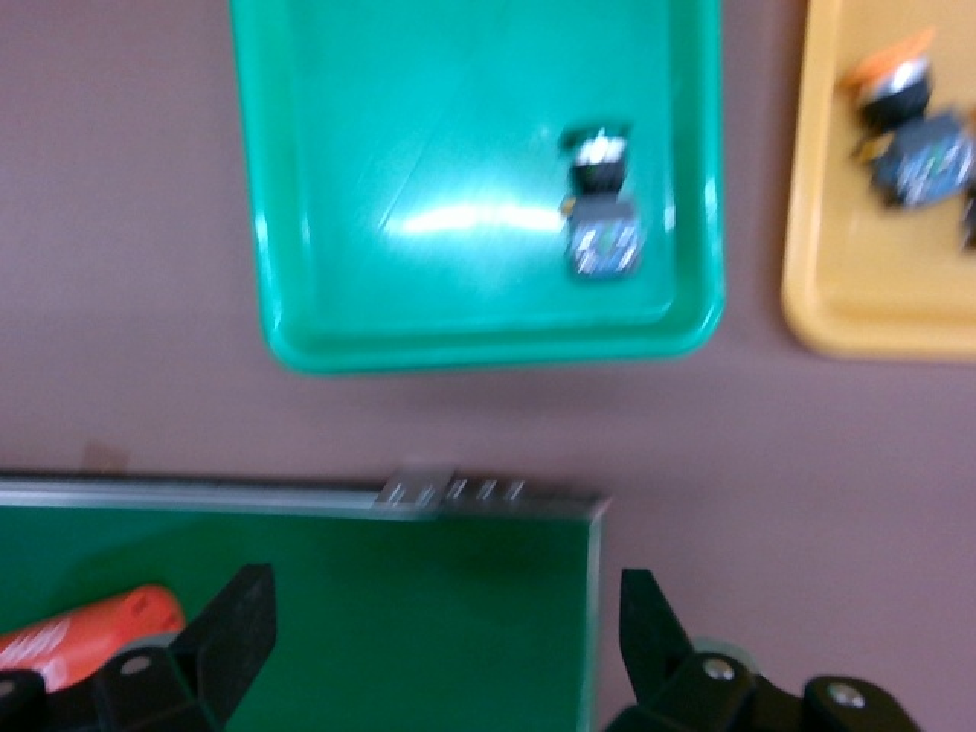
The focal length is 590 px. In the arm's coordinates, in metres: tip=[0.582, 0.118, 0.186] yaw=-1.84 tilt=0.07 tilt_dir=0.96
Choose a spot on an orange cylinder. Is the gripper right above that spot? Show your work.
Orange cylinder: at (66, 647)
Where the gripper would land: (492, 438)
Error right in the picture: about -0.202 m
Error up in the picture: about -0.082 m
Picture right, in the arm's axes = (cos(yaw), sin(yaw)) = (cos(-1.84), sin(-1.84)) = (-0.266, -0.964)
Picture up, in the arm's axes = (-sin(yaw), cos(yaw)) = (0.964, -0.266)
Move = error right * picture right + error up * picture up = -0.202 * (-0.266, -0.964) + (-0.082) * (0.964, -0.266) = (-0.025, 0.217) m
Target = tip + move = (0.582, 0.118) + (-0.025, 0.217) = (0.557, 0.335) m
Length of the move = sqrt((-0.025)^2 + 0.217^2) = 0.218 m
Lined up (within 0.02 m)? 0.218 >= 0.02, so no
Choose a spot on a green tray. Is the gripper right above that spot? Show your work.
Green tray: at (404, 122)
Where the gripper would land: (492, 438)
Error right in the picture: about -0.046 m
Error up in the picture: about 0.183 m
Picture right, in the arm's axes = (cos(yaw), sin(yaw)) = (cos(-1.84), sin(-1.84)) = (-0.266, -0.964)
Picture up, in the arm's axes = (-sin(yaw), cos(yaw)) = (0.964, -0.266)
Move = error right * picture right + error up * picture up = -0.046 * (-0.266, -0.964) + 0.183 * (0.964, -0.266) = (0.189, -0.004) m
Target = tip + move = (0.582, 0.118) + (0.189, -0.004) = (0.771, 0.114) m
Length of the move = sqrt(0.189^2 + (-0.004)^2) = 0.189 m
Lined up (within 0.02 m)? 0.189 >= 0.02, so no
